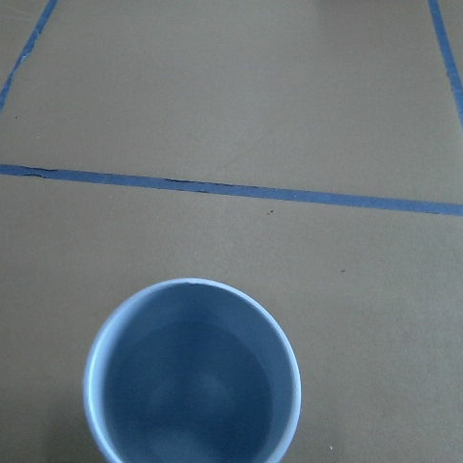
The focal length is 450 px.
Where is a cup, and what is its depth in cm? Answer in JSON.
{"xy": [191, 381], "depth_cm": 24.0}
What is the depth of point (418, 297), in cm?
28.6
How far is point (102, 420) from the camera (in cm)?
16.6
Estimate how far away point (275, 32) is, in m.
0.44
